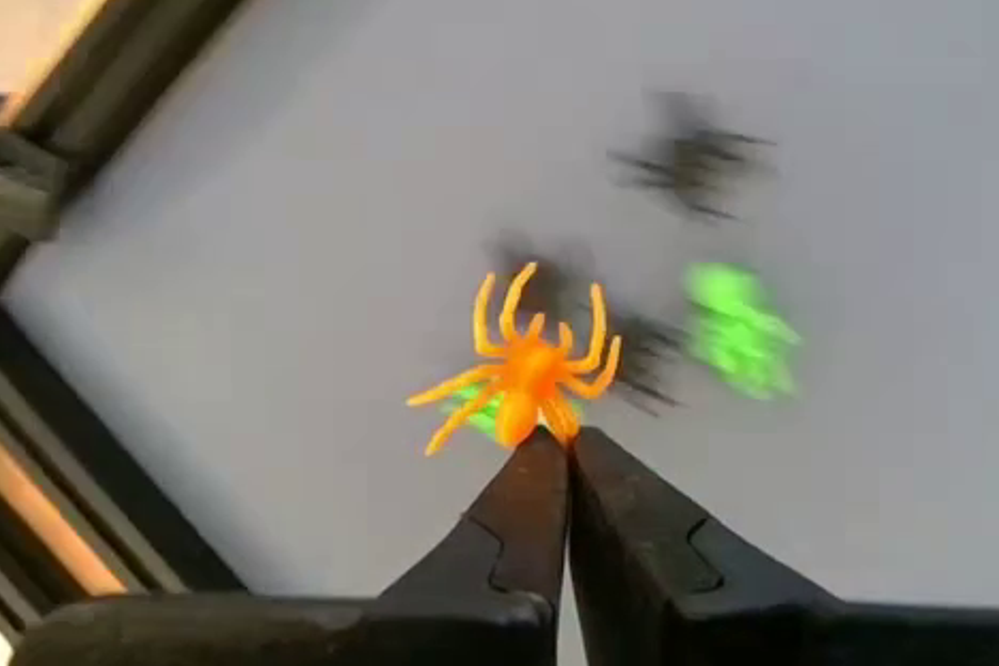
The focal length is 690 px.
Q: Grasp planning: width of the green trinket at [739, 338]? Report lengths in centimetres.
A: 2.9 centimetres.
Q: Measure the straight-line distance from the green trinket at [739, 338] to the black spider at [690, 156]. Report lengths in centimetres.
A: 4.9 centimetres.
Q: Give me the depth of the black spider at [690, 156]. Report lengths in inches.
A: 7.0 inches.
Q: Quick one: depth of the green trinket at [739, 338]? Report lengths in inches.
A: 7.1 inches.
